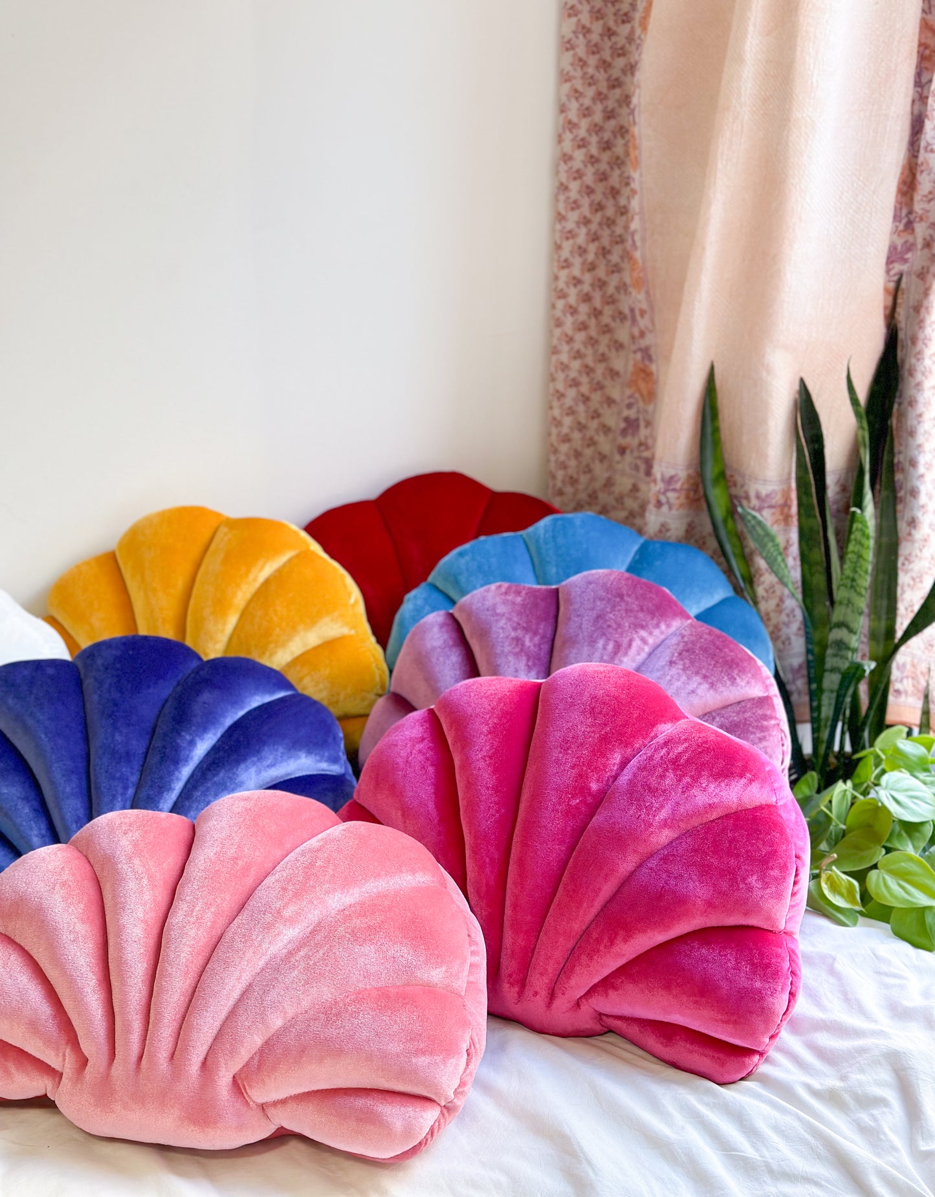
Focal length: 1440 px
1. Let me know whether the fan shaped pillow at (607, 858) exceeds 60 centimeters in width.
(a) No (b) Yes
a
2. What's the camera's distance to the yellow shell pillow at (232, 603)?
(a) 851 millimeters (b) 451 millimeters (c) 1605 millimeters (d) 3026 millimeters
c
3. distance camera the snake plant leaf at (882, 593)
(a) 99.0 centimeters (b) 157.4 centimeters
b
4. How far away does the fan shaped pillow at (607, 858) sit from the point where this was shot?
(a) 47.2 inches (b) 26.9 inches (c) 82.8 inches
a
